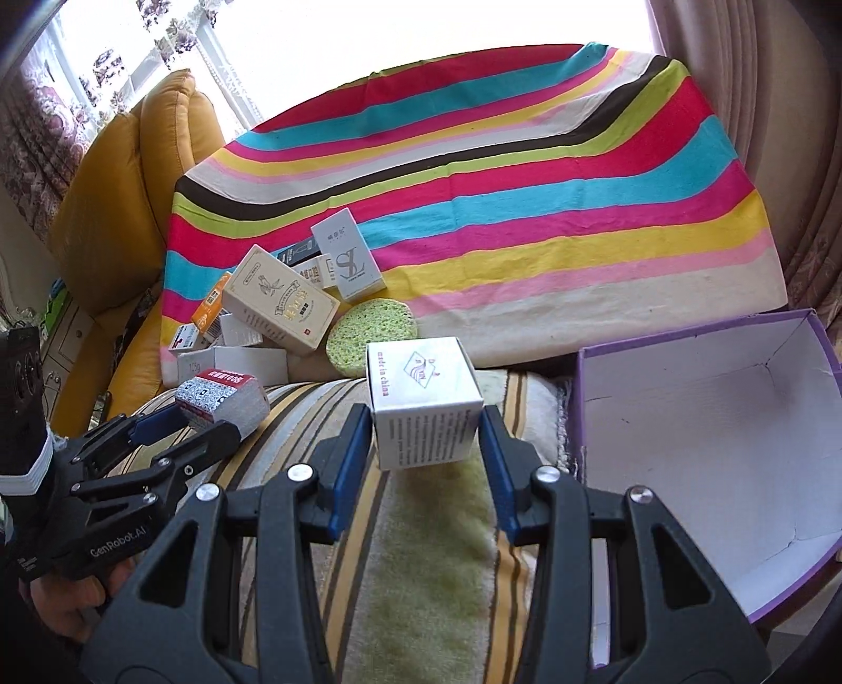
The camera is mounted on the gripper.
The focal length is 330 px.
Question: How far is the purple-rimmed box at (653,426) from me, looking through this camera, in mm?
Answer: 253

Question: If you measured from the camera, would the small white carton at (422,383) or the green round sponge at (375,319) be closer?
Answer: small white carton

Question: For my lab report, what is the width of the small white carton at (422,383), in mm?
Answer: 39

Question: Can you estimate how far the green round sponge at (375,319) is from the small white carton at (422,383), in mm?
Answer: 168

